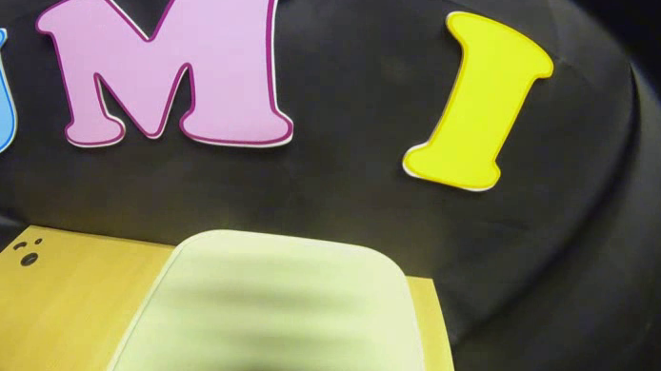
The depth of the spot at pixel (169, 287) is 19 centimetres.
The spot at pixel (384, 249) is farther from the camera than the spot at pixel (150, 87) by 23 centimetres.
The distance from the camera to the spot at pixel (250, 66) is 32 centimetres.
